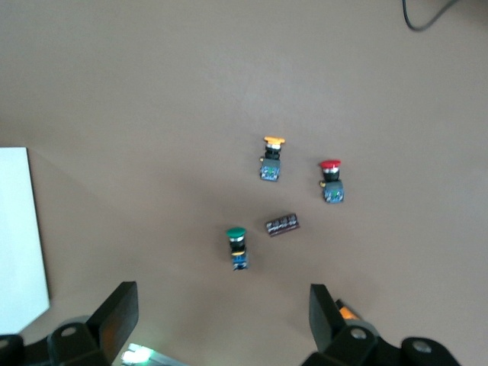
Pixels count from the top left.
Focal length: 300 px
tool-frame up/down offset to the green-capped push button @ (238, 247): down 11cm
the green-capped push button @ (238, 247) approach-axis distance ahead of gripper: 40cm
